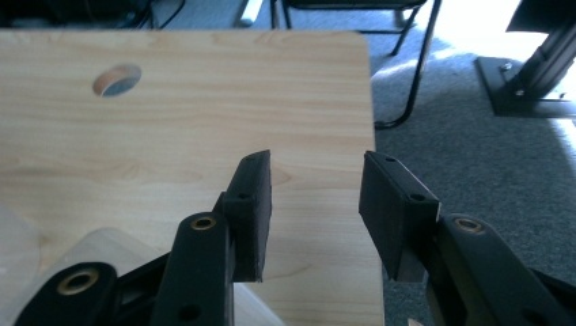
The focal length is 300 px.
Work out whether point (514, 64) or point (211, 232) is the more distant one. -> Point (514, 64).
Estimate the real-world distance between point (550, 227) and point (230, 151). Give it in m. -> 0.966 metres.
Straight-line distance, point (49, 117) to point (391, 212) in m? -> 0.324 metres.
What's the camera's distance to point (415, 258) in m? -> 0.079 metres.
I want to know how far point (230, 151) is from the camera. Give it in m. -> 0.237 metres.
Estimate depth: point (550, 227). Give it in m. -> 0.799 metres.
is point (391, 212) behind point (49, 117) depth-wise
(Y/N) -> N.
